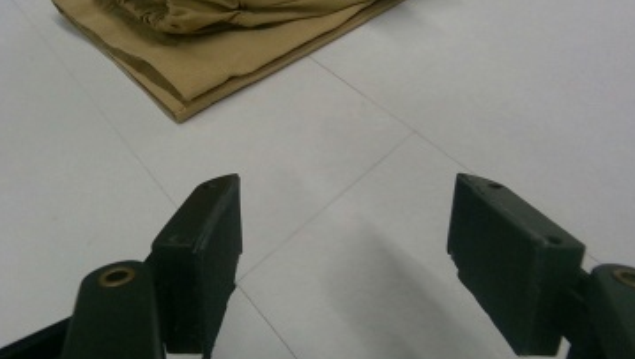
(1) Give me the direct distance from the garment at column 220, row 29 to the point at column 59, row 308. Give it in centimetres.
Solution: approximately 14.2 cm
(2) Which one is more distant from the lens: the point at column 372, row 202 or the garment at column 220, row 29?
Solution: the garment at column 220, row 29
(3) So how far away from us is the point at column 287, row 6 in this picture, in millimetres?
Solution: approximately 191 mm
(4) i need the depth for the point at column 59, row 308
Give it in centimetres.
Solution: approximately 13.6 cm
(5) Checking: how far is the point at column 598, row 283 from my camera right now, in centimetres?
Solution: approximately 6.4 cm
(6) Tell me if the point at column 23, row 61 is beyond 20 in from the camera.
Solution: no
